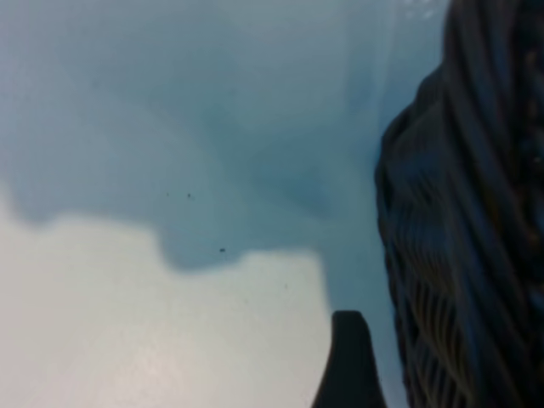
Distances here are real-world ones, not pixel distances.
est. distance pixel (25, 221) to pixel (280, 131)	7.6 centimetres.
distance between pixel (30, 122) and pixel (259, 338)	9.1 centimetres.
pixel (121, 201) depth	12.7 centimetres.
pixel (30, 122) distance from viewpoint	12.1 centimetres.
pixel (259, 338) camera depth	13.8 centimetres.
